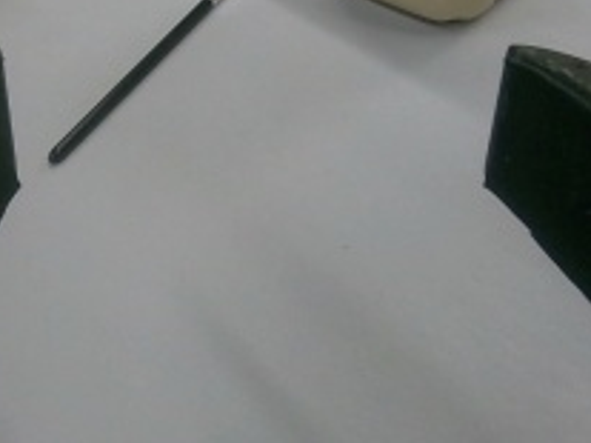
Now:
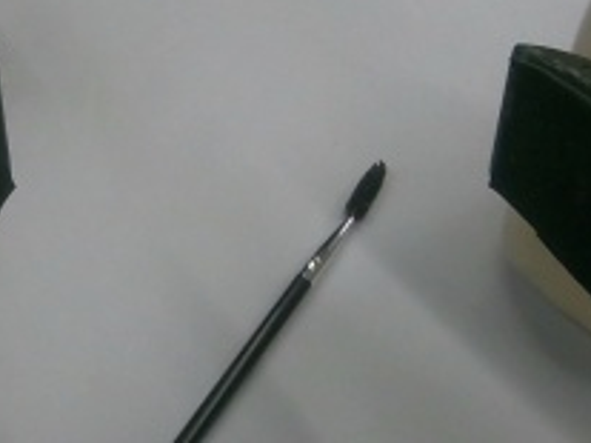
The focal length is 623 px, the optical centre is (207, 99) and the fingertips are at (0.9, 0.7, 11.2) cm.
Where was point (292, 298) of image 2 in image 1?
[200, 12]
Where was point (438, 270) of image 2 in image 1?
out of view
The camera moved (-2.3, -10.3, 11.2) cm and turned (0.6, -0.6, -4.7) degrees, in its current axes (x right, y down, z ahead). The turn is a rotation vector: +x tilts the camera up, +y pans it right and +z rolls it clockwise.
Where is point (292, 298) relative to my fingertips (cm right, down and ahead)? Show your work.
Match in image 1: (200, 12)
Lens distortion: small
Without the rotation = (200, 12) rotated by (-0.6, 0.6, 4.7) degrees = (213, 19)
Shift in y = 19 - 298 = -279 px
Pixels from centre = 19 - 99 = -80 px
Depth = (focal length × move down - pixels from centre × move ahead) / shift = (623 × (-10.3) - (-80) × 11.2) / (-279) = (-6416.9 - (-896)) / (-279) = -5520.9 / (-279) = 19.8 cm
Right of the camera = (x - centre x) × depth / focal length = (292 - 207) × 19.8 / 623 = 2.7 cm
Down from the camera = (y - centre y) × depth / focal length = (298 - 99) × 19.8 / 623 = 6.3 cm
Offset = (right, down, depth) - fingertips = (2.7, 6.3, 19.8) - (0.9, 0.7, 11.2) = (1.8, 5.6, 8.6) cm
Between the fingers? no
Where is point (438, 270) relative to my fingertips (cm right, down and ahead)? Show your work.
Match in image 1: out of view, so can't triangulate
Depth ≈ 20.0 cm
Right of the camera = (x - centre x) × depth / focal length = (438 - 207) × 20.0 / 623 = 7.4 cm
Down from the camera = (y - centre y) × depth / focal length = (270 - 99) × 20.0 / 623 = 5.5 cm
Offset = (right, down, depth) - fingertips = (7.4, 5.5, 20.0) - (0.9, 0.7, 11.2) = (6.5, 4.8, 8.8) cm
Between the fingers? no
